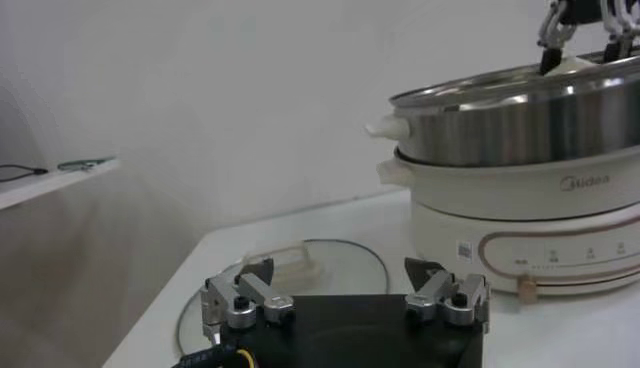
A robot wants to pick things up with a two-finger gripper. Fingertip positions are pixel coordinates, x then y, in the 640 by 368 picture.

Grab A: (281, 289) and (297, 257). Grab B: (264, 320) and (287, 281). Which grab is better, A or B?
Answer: A

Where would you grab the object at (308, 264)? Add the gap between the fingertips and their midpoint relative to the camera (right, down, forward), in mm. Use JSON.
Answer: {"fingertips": [[274, 271], [334, 268]], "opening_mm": 90, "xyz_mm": [-27, 115, 456]}

